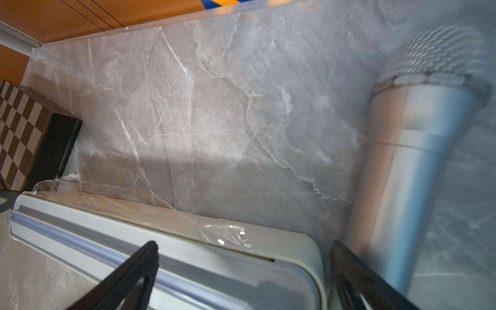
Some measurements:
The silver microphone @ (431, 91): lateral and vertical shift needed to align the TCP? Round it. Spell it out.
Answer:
Nine centimetres to the right and seven centimetres up
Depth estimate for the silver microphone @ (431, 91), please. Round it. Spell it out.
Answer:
Nine centimetres
